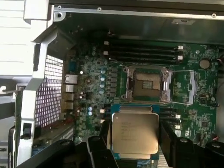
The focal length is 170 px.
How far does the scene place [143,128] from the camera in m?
0.143

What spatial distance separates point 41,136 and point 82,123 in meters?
0.124

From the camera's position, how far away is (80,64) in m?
0.363

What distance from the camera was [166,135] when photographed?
0.401 ft

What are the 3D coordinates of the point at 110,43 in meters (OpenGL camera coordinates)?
(-0.003, 0.082, -0.348)

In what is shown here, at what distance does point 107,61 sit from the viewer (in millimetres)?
357

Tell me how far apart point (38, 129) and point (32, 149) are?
2.7cm

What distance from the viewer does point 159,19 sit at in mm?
218

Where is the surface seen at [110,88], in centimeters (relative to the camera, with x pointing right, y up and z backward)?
(-0.2, -0.8, -35.5)

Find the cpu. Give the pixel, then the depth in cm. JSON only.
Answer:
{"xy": [135, 131], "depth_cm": 14.4}

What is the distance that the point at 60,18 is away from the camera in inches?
8.45

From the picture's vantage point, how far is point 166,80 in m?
0.340

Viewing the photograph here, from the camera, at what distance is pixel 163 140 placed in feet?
0.428

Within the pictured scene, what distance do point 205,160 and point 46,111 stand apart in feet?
0.754

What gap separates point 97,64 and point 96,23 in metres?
0.110

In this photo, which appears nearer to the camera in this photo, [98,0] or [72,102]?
[98,0]

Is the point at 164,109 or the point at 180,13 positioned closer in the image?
the point at 180,13

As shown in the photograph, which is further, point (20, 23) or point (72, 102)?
point (20, 23)
